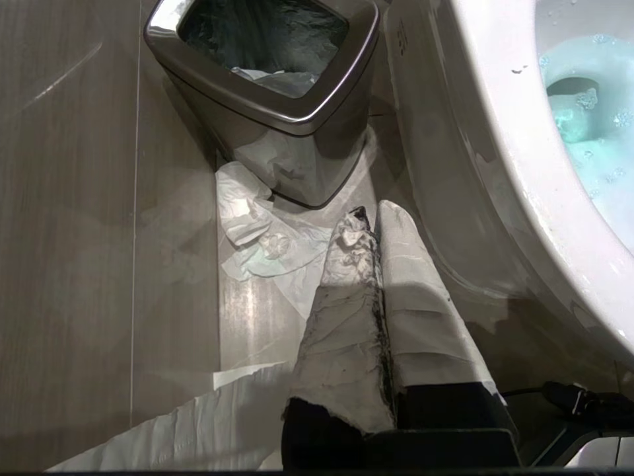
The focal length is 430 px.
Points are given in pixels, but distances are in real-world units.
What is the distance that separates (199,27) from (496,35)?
35.4cm

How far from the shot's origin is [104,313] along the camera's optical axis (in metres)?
0.384

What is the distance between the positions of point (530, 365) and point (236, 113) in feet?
1.921

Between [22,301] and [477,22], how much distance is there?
1.221ft

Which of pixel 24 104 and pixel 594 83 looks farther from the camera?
pixel 594 83

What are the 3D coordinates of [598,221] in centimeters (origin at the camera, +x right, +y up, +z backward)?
(18.3, 1.1, -27.5)

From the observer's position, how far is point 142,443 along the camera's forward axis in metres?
0.220

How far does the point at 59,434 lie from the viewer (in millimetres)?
312

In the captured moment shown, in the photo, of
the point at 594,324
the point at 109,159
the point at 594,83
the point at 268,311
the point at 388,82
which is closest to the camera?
the point at 594,324

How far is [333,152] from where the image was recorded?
0.588 meters

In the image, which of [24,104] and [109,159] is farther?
[109,159]

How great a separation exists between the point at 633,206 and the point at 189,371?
0.547m

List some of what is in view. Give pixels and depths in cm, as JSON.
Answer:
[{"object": "waste bin", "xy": [267, 86], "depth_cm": 47.1}]

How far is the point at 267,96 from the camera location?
17.79 inches

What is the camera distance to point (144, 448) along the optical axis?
222 millimetres

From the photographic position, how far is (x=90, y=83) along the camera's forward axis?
0.389 m

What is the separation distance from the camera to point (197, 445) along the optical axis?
28.9 centimetres

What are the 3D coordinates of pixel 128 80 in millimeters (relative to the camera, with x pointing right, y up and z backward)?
(-201, 167, -464)
